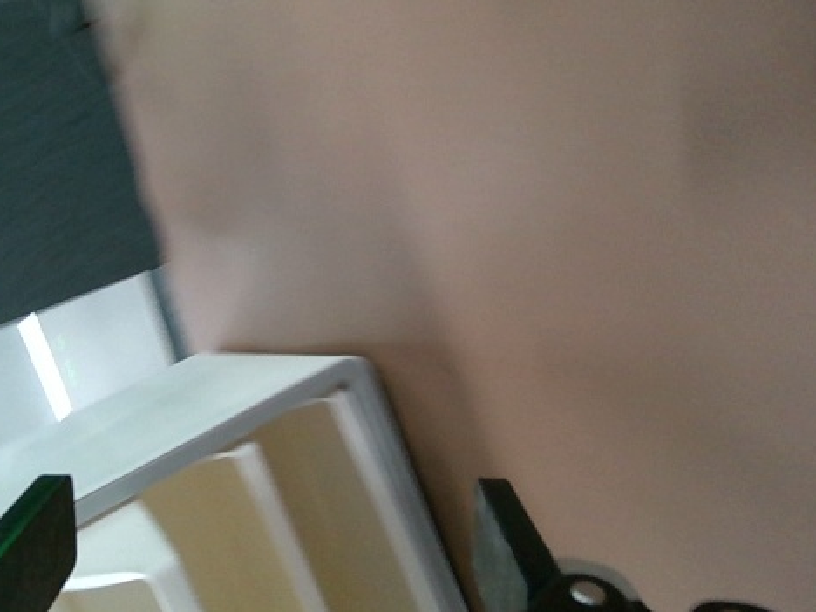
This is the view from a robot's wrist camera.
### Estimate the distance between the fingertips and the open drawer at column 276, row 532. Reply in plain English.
Distance from the fingertips to the open drawer at column 276, row 532: 22.1 cm.

